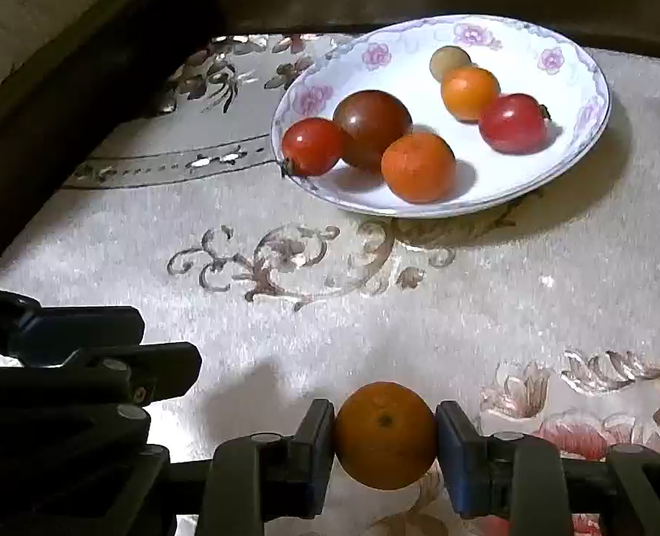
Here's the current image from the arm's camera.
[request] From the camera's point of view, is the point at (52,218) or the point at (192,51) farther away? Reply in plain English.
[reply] The point at (192,51) lies farther out.
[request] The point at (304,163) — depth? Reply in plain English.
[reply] 10 in from the camera.
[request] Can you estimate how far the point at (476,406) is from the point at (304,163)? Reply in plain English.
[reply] roughly 5 in
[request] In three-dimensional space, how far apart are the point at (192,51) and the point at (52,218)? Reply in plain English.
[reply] approx 8 in
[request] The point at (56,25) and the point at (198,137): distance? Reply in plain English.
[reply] Close to 6 in.
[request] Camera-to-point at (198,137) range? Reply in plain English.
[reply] Roughly 14 in from the viewpoint.
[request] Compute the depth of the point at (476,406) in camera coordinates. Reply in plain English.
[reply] 8 in or so.
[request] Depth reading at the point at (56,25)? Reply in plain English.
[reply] 14 in, roughly.
